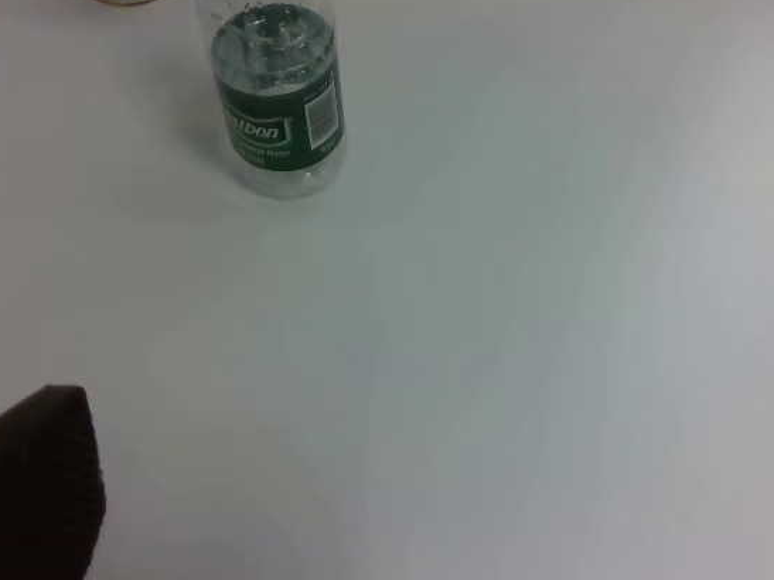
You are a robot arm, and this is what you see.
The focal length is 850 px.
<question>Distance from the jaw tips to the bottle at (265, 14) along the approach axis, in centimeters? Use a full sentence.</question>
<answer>Moving straight along its axis, the tool tip reaches the level of the bottle at (265, 14) after 27.2 centimeters.</answer>
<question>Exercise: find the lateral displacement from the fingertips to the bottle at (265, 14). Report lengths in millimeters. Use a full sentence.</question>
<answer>Measured left/right from the fingertips, the bottle at (265, 14) sits 74 millimeters left.</answer>
